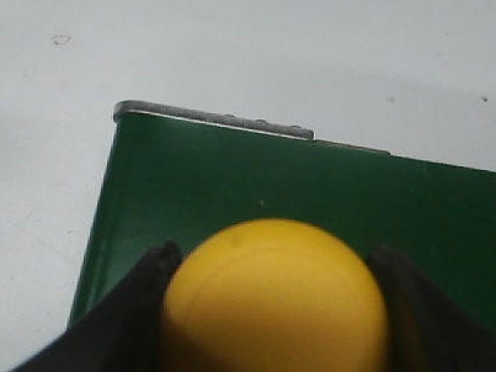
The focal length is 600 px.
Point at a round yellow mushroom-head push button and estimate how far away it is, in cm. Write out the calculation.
Location: (275, 357)
Opposite edges: (161, 346), (387, 346)
Size in the image = 387 − 161 = 226 px
Actual size ≈ 3.5 cm
Depth = focal length × actual size / size in the image = 600 × 3.5 / 226 = 9.3 cm
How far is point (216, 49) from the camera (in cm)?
33.7
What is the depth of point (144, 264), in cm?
10.2
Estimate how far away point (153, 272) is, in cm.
9.9
